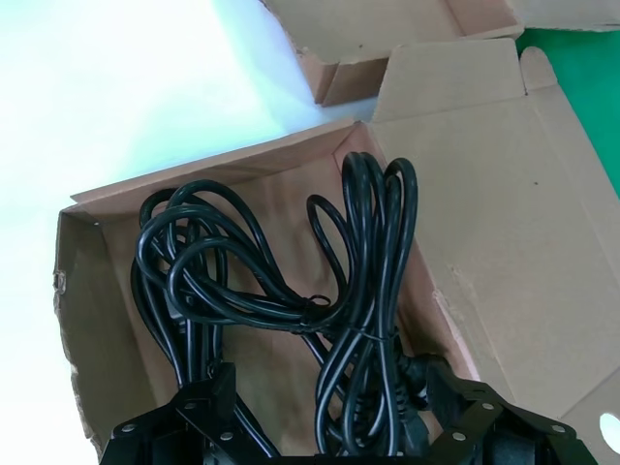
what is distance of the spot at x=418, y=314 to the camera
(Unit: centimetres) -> around 26.4 cm
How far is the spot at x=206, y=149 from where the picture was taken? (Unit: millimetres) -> around 284 mm
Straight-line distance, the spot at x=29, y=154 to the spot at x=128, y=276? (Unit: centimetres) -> around 10.9 cm
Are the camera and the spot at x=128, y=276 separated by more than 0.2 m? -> yes
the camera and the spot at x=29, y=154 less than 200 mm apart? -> no
